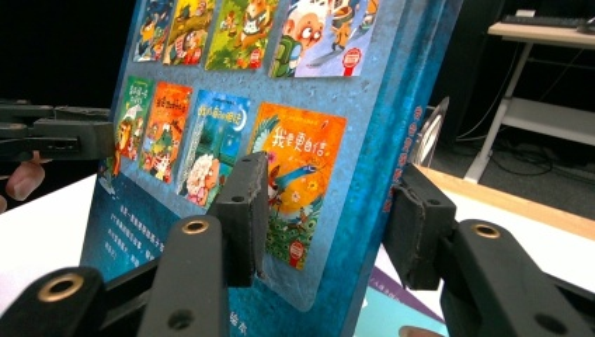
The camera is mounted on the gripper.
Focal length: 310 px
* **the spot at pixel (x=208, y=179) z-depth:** 14.2 centimetres
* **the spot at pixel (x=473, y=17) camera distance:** 138.0 centimetres
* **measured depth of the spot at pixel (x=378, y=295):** 23.1 centimetres
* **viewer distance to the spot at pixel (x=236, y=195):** 7.5 centimetres
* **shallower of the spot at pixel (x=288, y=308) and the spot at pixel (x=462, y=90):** the spot at pixel (x=288, y=308)
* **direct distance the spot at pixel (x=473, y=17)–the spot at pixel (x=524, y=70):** 45.7 centimetres
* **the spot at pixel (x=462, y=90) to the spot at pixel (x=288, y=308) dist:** 168.1 centimetres
